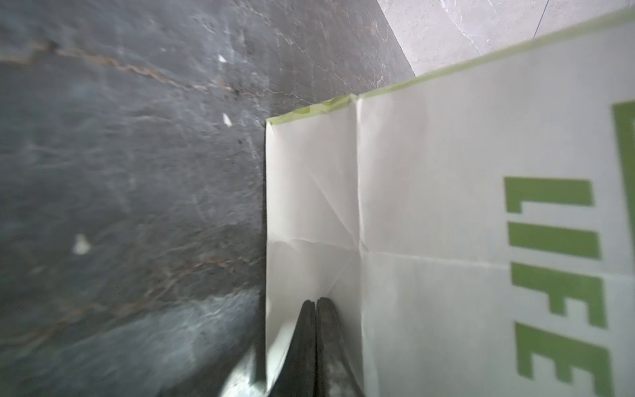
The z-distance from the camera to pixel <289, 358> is 6.4 cm.
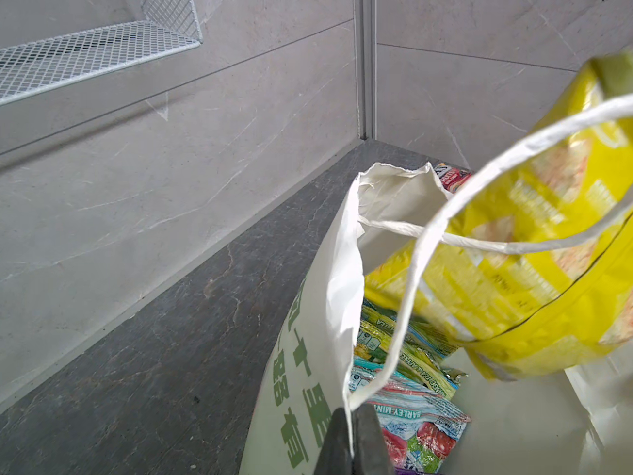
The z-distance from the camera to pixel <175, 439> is 36.1 cm.
